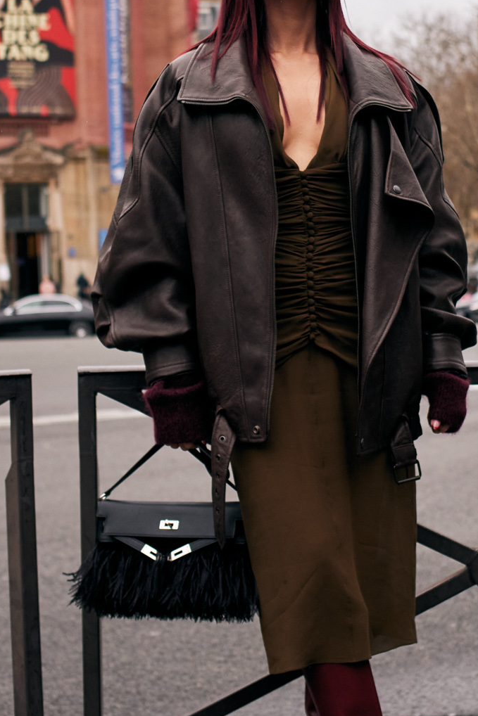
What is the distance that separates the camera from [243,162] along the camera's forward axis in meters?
3.02

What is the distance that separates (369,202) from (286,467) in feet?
1.79

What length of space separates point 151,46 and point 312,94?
2460 inches

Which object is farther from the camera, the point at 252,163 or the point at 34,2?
the point at 34,2

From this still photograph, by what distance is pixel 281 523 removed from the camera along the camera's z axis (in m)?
3.10

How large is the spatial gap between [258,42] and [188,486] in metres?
6.35

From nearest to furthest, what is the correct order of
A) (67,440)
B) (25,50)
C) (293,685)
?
1. (293,685)
2. (67,440)
3. (25,50)

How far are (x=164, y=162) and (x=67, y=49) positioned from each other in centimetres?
5500

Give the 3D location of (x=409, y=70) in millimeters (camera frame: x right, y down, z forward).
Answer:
(370, -622, 3296)

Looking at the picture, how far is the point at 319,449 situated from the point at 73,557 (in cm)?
444

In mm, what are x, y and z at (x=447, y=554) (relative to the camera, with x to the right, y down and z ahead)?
(479, 447, 3615)

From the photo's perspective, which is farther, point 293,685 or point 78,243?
point 78,243

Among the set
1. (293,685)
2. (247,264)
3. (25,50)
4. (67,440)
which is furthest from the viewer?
(25,50)

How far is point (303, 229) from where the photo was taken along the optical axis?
309cm

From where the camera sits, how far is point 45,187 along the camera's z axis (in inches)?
2205

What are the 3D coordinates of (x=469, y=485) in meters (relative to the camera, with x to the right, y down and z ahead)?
(1.37, 0.75, 9.27)

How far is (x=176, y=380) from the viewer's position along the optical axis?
9.93ft

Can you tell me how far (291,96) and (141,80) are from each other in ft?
204

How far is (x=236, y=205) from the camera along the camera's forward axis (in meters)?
3.01

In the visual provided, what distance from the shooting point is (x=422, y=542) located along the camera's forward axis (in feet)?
11.3

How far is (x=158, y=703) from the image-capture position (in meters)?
5.23

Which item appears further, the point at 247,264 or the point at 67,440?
the point at 67,440

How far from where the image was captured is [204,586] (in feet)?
10.5
